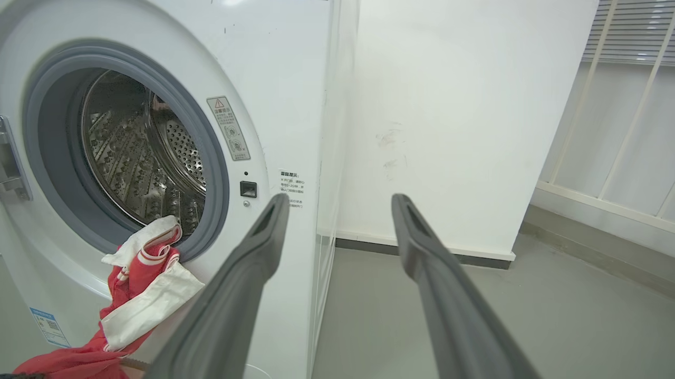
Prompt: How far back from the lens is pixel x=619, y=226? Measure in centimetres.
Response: 121.3 cm.

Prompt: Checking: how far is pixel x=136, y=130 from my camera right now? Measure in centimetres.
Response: 71.0 cm.

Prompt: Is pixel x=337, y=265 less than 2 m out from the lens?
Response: Yes.

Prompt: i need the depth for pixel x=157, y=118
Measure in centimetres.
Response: 75.9 cm.

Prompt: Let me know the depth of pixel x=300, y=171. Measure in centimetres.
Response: 31.8 cm.

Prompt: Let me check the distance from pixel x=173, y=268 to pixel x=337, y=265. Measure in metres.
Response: 0.655 m.

